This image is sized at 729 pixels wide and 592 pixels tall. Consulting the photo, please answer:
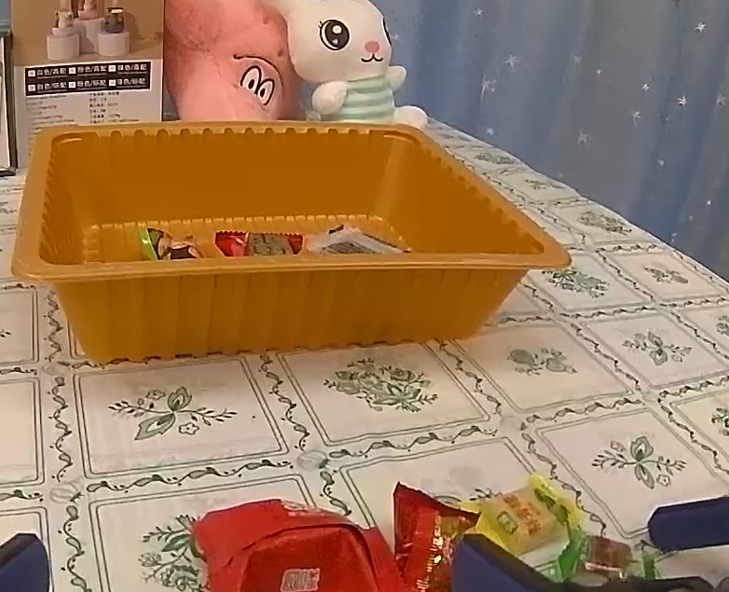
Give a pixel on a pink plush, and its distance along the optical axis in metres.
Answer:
(232, 54), 0.615 metres

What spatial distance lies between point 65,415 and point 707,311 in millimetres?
448

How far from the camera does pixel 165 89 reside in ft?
2.06

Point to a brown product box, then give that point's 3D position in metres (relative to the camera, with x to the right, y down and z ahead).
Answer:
[88, 35], at (-0.227, -0.230, 0.536)

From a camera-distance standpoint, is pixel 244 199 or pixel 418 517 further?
pixel 244 199

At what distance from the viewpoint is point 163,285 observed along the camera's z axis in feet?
0.96

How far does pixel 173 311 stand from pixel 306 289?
62mm

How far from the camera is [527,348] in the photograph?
1.292 feet

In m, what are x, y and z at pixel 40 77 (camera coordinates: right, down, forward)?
(-0.270, -0.196, 0.534)

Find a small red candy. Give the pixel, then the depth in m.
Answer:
[429, 530], 0.233 m

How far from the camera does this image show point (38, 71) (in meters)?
0.53

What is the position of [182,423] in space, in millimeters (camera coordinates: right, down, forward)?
(-79, 55, 291)

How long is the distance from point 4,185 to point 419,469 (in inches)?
16.69

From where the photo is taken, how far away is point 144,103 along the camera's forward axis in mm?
586

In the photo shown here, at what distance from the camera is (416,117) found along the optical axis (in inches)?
26.80

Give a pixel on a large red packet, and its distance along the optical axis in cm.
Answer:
[296, 558], 20.7 cm

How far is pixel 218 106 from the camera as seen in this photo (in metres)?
0.59

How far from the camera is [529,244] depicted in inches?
14.91

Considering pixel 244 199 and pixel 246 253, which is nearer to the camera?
pixel 246 253

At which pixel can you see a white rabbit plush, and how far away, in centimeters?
(349,51), 62.0 centimeters

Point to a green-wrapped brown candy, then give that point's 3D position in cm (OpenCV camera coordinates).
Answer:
(604,555), at (9.4, 9.4, 23.9)

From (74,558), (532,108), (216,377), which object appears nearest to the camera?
(74,558)

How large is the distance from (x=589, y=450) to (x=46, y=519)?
242 millimetres
